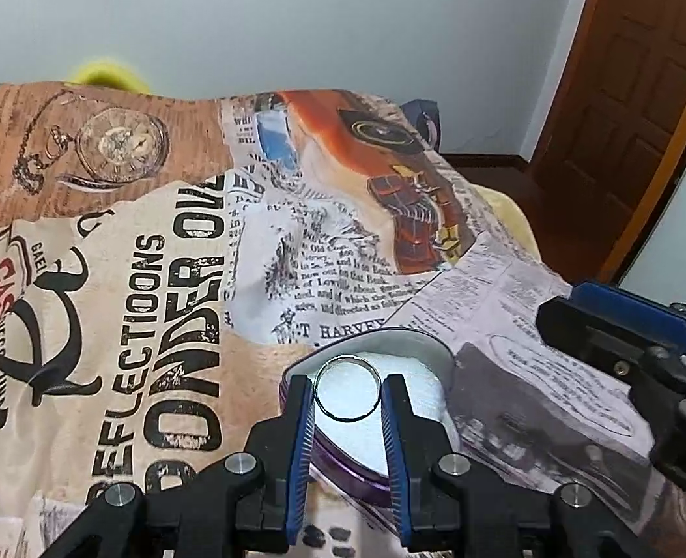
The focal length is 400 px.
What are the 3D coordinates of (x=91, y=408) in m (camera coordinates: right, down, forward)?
(-0.134, 0.068, 0.175)

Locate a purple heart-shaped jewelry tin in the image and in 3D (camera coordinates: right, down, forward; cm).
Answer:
(356, 476), at (0.6, 9.3, 17.3)

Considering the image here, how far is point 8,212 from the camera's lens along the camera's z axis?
0.334 metres

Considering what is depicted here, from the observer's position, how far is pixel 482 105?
1.743 metres

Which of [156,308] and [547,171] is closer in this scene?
[156,308]

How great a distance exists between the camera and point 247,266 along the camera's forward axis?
276 millimetres

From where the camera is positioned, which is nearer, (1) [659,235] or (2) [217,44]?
(1) [659,235]

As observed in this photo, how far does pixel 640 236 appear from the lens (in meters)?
0.978

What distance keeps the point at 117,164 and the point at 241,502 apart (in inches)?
18.87

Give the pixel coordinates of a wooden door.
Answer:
(647, 61)

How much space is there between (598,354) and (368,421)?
12.9 cm

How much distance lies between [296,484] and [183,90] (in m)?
1.372

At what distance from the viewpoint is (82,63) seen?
91.9cm

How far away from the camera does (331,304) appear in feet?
0.935

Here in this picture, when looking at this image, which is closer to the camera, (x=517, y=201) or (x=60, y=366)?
(x=60, y=366)

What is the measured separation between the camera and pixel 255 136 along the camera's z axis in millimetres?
624

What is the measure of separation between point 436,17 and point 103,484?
67.48 inches

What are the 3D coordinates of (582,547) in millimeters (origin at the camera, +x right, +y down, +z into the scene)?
(42, 47, 50)

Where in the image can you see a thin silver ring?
(348, 388)

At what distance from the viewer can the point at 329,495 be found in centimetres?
18.6
